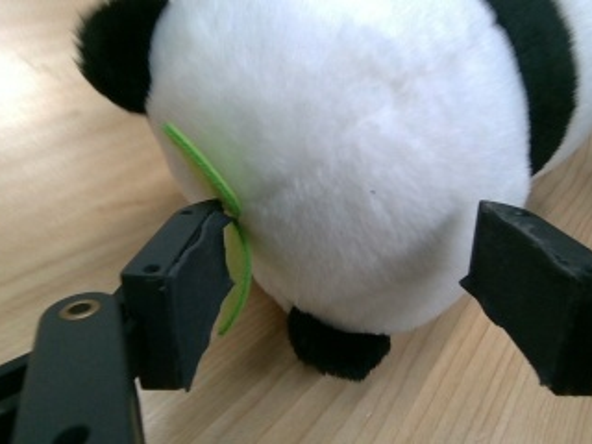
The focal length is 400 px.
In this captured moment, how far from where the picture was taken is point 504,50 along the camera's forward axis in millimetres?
111

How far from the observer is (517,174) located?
124 millimetres

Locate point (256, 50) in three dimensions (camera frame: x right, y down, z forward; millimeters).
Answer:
(-10, -44, 102)

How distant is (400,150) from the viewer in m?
0.107

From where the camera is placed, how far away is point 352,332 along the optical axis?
13.9 centimetres

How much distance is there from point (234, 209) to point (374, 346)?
0.241 ft

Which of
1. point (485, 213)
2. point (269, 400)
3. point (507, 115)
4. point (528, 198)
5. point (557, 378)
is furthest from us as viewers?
point (528, 198)

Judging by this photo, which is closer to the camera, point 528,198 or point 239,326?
point 239,326

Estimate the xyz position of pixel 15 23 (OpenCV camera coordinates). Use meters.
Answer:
(-0.156, -0.111, 0.227)

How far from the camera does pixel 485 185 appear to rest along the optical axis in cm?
11.8

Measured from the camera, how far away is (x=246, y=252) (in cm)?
12.8

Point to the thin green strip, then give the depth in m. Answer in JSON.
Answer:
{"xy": [206, 169], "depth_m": 0.113}

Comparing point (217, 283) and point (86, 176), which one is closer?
point (217, 283)

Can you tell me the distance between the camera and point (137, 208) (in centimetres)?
17.3

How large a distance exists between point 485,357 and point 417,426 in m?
0.049

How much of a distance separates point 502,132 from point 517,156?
0.037ft

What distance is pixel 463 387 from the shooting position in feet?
0.526

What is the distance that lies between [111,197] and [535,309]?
0.161 meters
